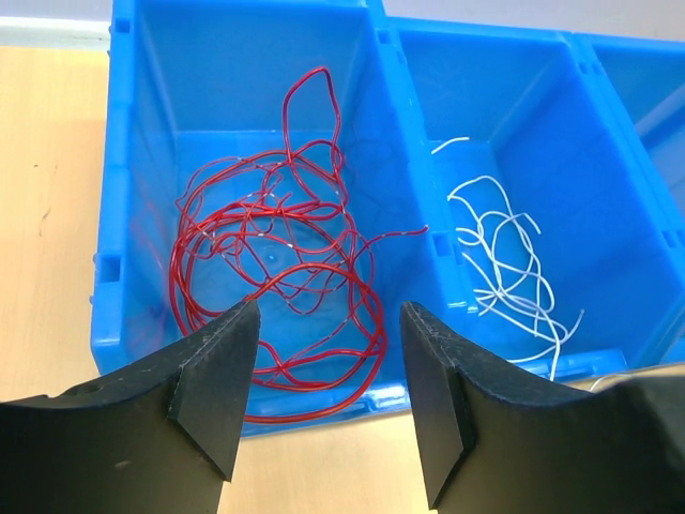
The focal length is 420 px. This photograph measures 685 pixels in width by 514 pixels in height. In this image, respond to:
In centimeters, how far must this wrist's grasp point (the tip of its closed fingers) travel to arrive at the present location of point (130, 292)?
8.5

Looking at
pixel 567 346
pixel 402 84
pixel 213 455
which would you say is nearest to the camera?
pixel 213 455

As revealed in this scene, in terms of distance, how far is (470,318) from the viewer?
0.635ft

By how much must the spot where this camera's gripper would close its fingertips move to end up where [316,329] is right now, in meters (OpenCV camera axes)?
(-0.014, 0.028, 0.133)

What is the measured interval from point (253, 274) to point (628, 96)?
13.14 inches

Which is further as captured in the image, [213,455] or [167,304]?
[167,304]

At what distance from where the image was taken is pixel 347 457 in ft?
0.87

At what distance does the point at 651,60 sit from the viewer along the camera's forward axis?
313mm

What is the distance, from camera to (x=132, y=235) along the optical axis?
7.14 inches

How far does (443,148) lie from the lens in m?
0.38

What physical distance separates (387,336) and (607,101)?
0.22m

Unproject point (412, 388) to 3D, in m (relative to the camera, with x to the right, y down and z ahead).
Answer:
(0.021, 0.038, 0.128)

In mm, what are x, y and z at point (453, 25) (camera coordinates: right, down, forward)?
(73, -162, 282)

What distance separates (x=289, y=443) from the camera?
0.26m

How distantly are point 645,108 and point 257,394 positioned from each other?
0.39m

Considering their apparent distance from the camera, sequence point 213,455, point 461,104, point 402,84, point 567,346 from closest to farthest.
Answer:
point 213,455 < point 402,84 < point 567,346 < point 461,104

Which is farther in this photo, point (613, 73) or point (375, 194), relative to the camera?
point (613, 73)

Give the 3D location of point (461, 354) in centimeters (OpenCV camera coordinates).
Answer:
(2.6, 2.1, 9.3)

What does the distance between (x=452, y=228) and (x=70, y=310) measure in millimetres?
241

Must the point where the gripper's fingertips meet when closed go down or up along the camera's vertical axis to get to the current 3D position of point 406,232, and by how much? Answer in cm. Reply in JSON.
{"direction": "up", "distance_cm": 3.1}

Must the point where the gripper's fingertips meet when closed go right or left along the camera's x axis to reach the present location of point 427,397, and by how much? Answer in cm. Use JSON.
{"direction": "right", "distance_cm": 2.7}

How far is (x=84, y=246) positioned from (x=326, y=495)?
0.749 ft

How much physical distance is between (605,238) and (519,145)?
0.12m

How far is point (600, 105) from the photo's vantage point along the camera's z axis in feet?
0.90

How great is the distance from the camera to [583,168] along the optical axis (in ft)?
0.93

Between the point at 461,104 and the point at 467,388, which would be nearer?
the point at 467,388

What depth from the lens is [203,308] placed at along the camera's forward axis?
0.897 ft
